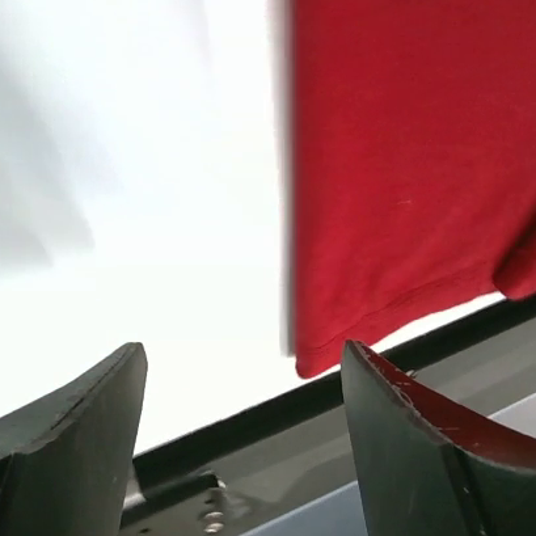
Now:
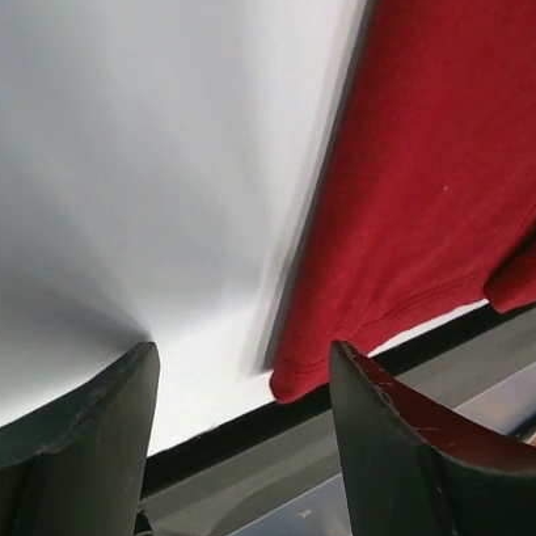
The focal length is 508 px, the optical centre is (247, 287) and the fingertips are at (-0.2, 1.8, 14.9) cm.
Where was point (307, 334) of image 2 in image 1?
[307, 320]
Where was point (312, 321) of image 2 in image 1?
[308, 310]
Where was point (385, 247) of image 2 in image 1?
[364, 251]
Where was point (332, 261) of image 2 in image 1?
[308, 266]
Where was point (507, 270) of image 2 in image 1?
[513, 260]
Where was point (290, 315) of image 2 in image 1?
[293, 305]
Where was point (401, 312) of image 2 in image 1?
[404, 303]
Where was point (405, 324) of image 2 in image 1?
[413, 314]
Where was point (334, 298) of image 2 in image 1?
[320, 295]
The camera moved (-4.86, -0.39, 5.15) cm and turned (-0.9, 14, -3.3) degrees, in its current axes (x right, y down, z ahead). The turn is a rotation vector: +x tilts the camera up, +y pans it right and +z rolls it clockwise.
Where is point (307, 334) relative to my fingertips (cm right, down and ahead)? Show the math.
In image 1: (307, 320)
Lens distortion: small
With the camera's turn undone = (307, 320) rotated by (0.9, -14, 3.3) degrees = (181, 312)
Shift in x = 181 − 307 = -126 px
Pixels from centre = 181 − 247 = -66 px
Depth = (focal length × move right − pixels from centre × move ahead) ÷ shift = (508 × (-4.86) − (-66) × 5.15) ÷ (-126) = (-2468.88 − (-339.9)) ÷ (-126) = -2128.98 ÷ (-126) = 16.9 cm
Right of the camera = (x − centre x) × depth ÷ focal length = (307 − 247) × 16.9 ÷ 508 = 2.0 cm
Down from the camera = (y − centre y) × depth ÷ focal length = (334 − 287) × 16.9 ÷ 508 = 1.6 cm
From the fingertips = (right, down, depth) − fingertips = (2.0, 1.6, 16.9) − (-0.2, 1.8, 14.9) = (2.2, -0.2, 2.0) cm
Between the fingers? maybe
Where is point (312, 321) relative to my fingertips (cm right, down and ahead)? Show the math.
In image 1: (308, 310)
Lens distortion: small
With the camera's turn undone = (308, 310) rotated by (0.9, -14, 3.3) degrees = (182, 302)
Shift in x = 182 − 312 = -130 px
Pixels from centre = 182 − 247 = -65 px
Depth = (focal length × move right − pixels from centre × move ahead) ÷ shift = (508 × (-4.86) − (-65) × 5.15) ÷ (-130) = (-2468.88 − (-334.75)) ÷ (-130) = -2134.13 ÷ (-130) = 16.4 cm
Right of the camera = (x − centre x) × depth ÷ focal length = (312 − 247) × 16.4 ÷ 508 = 2.1 cm
Down from the camera = (y − centre y) × depth ÷ focal length = (321 − 287) × 16.4 ÷ 508 = 1.1 cm
From the fingertips = (right, down, depth) − fingertips = (2.1, 1.1, 16.4) − (-0.2, 1.8, 14.9) = (2.3, -0.7, 1.5) cm
Between the fingers? maybe
